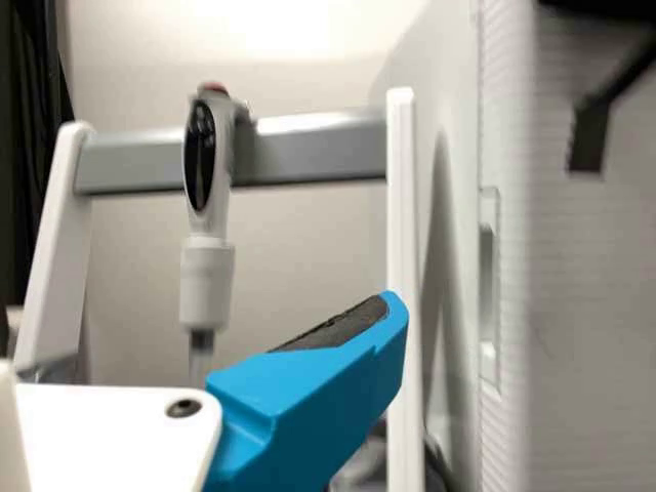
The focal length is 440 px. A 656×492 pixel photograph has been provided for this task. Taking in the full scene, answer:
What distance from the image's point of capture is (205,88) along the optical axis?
1.012 ft

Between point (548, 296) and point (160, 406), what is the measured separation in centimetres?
21.1

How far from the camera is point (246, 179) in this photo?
1.055ft

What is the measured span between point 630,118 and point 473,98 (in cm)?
8.0

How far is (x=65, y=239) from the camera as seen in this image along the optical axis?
0.35 meters

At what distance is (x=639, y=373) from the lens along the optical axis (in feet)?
0.75

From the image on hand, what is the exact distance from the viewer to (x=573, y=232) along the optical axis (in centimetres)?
22.4

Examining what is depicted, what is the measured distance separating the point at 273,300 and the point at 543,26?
0.88 meters

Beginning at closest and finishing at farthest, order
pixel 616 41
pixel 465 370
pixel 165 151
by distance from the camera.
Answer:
pixel 616 41
pixel 465 370
pixel 165 151

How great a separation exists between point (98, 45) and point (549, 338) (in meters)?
1.25

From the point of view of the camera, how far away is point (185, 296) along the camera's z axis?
28.9 cm

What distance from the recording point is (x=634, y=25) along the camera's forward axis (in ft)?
0.70

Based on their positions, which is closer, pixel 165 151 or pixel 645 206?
pixel 645 206

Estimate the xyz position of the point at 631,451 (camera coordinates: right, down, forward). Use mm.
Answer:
(156, 105, 231)

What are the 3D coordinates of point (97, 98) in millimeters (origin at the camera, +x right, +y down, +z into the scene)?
(-576, -372, 1135)

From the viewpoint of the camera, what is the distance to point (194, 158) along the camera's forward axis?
0.29 metres

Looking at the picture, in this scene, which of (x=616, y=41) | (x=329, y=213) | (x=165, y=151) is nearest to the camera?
(x=616, y=41)

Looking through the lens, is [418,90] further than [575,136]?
Yes

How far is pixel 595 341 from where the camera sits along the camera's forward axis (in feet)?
0.74

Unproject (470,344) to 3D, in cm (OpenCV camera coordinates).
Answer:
(8.8, 6.0, 27.6)

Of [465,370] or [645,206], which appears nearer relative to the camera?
[645,206]

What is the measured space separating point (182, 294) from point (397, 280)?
13.8cm

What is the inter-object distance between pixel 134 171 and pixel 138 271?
0.84 metres
